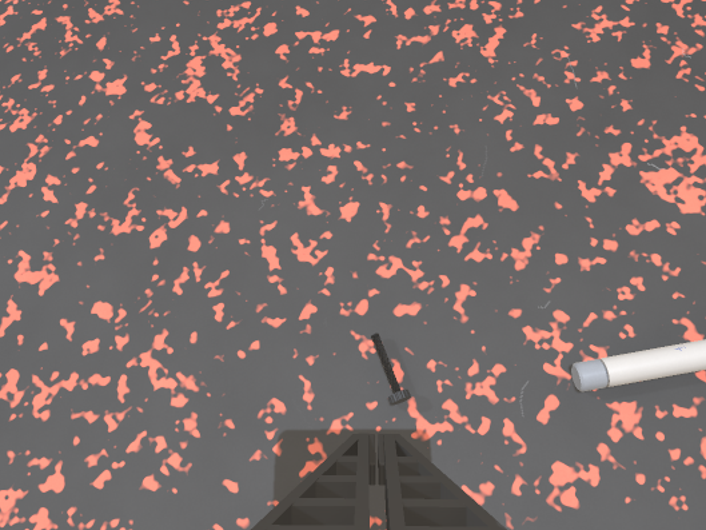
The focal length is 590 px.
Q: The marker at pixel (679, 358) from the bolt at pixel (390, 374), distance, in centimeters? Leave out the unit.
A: 12.1
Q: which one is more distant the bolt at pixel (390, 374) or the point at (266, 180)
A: point at (266, 180)
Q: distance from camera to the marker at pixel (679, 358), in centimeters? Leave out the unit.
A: 24.4
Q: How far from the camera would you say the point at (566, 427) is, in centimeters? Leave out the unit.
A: 24.9
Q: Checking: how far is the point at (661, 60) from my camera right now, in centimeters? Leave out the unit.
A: 31.6
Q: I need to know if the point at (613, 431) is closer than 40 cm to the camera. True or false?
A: true
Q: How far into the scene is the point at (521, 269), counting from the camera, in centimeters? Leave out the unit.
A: 27.8
